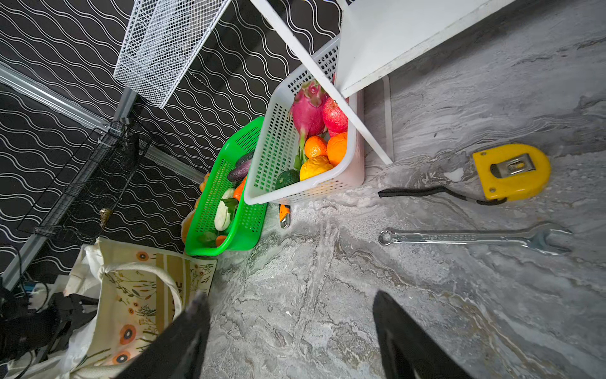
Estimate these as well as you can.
[INFO] hand lateral shift for the tape measure at (511, 171): Right 23.4 cm.
[INFO] approach-axis distance from the jaw tips to the tape measure at (511, 171): 14.1 cm.
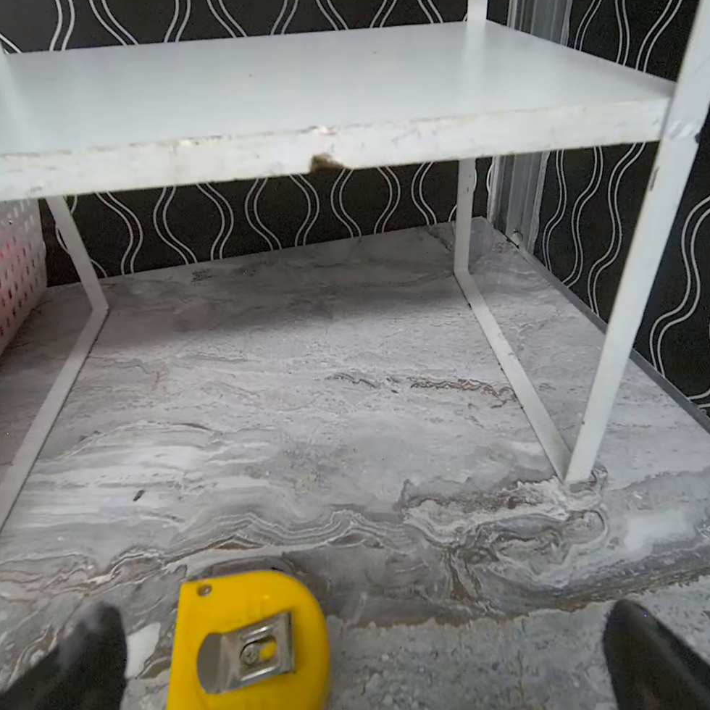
[INFO] hand lateral shift for the yellow tape measure at (247, 678): Left 3.8 cm.
[INFO] approach-axis distance from the jaw tips to the yellow tape measure at (247, 678): 3.6 cm.
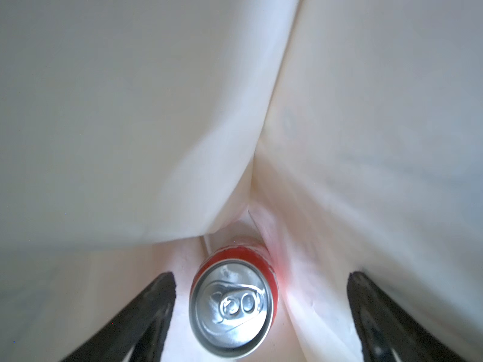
[INFO] hand lateral shift for the red drink can at (233, 301): Left 1.8 cm.
[INFO] approach-axis distance from the jaw tips to the red drink can at (233, 301): 2.0 cm.
